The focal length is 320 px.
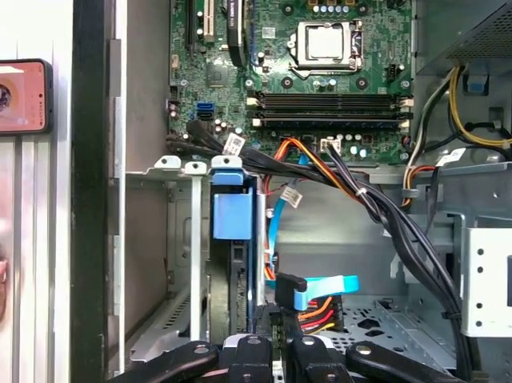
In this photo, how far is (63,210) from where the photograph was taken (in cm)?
34.4

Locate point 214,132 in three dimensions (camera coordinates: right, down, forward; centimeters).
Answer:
(-4.1, -6.3, 31.7)

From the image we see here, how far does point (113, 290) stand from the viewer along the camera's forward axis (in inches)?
6.81

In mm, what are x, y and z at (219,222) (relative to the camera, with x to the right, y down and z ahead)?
(-21, 16, 181)

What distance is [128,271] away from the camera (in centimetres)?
23.0

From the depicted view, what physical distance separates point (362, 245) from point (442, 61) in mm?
193

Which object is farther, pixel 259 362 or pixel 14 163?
pixel 14 163

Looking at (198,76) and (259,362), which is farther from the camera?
(198,76)

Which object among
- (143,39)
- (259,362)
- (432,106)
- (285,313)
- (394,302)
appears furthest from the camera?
(394,302)

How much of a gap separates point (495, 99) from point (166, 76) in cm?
33.6

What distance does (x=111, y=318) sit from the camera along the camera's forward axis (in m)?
0.17

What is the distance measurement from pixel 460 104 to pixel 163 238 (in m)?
0.33

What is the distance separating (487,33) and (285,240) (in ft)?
0.81

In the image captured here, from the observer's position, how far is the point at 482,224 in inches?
8.29

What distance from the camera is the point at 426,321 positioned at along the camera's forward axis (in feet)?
0.93

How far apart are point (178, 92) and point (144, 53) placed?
0.06 metres

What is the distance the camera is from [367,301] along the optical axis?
0.33 metres

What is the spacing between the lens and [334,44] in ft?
1.02

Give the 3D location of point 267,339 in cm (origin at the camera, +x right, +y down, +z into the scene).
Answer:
(0.4, 5.4, 11.8)

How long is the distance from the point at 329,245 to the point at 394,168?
4.11 inches

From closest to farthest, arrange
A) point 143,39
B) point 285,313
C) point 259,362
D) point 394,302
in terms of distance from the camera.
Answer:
point 259,362, point 285,313, point 143,39, point 394,302

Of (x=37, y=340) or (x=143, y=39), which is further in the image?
(x=37, y=340)

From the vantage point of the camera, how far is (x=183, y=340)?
0.21m
